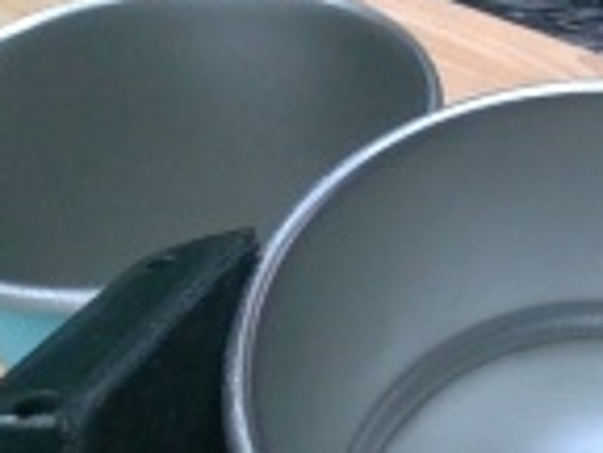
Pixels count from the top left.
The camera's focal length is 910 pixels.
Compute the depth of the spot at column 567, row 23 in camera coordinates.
About 161.2 centimetres.

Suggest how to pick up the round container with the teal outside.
Grip it gently by its rim or wall and keep it upright while lifting.

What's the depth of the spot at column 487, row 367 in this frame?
About 11.7 centimetres.

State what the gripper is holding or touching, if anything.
A dark, angular part that may be a gripper finger sits against or very near the rim of the round grey container on the right, but it isn't clear whether it is gripping it.

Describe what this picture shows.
A close-up of two round, open containers with grey insides and shiny rims, one with a teal outside, next to a dark angular part over a light wood-coloured surface.

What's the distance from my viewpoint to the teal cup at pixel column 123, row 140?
About 19.1 centimetres.

